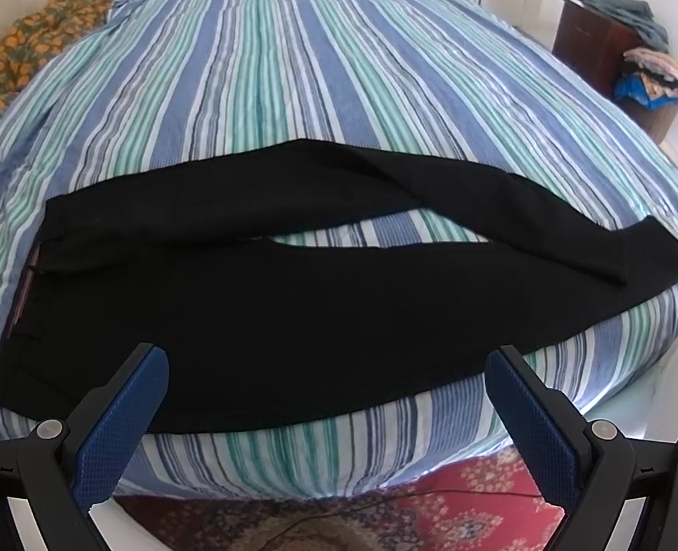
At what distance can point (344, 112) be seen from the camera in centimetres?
62.5

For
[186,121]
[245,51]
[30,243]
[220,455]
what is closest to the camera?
[220,455]

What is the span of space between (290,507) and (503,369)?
72.7 cm

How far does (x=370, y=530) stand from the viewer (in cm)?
63.9

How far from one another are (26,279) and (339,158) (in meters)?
0.48

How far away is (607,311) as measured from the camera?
36.5 cm

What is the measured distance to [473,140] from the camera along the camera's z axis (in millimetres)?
591

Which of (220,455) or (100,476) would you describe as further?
(220,455)

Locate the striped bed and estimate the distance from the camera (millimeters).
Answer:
(305, 76), 703 millimeters

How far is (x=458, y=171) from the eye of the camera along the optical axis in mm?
516

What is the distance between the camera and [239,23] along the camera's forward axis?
37.30 inches

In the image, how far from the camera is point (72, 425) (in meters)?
0.07

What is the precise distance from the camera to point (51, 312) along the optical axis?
0.36m

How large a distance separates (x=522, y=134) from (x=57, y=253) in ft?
2.56

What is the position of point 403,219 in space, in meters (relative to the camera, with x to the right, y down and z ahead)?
(0.084, -0.071, 0.484)

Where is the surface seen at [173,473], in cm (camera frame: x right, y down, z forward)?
(-15.8, 19.9, 31.3)

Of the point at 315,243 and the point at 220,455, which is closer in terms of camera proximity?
the point at 220,455

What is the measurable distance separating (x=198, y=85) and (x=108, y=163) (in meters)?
0.28
